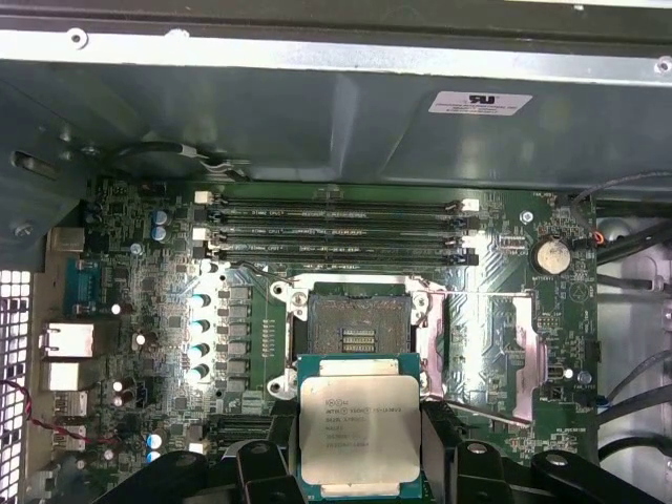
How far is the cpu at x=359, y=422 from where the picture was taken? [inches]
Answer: Around 5.7 inches
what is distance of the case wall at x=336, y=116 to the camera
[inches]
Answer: Around 6.0 inches
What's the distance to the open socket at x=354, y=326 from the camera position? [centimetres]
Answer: Around 24.0 centimetres
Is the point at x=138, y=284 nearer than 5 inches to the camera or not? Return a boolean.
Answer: False
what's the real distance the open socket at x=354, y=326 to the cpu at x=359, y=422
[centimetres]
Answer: Around 9.8 centimetres
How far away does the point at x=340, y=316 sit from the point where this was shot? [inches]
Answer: Around 9.4 inches
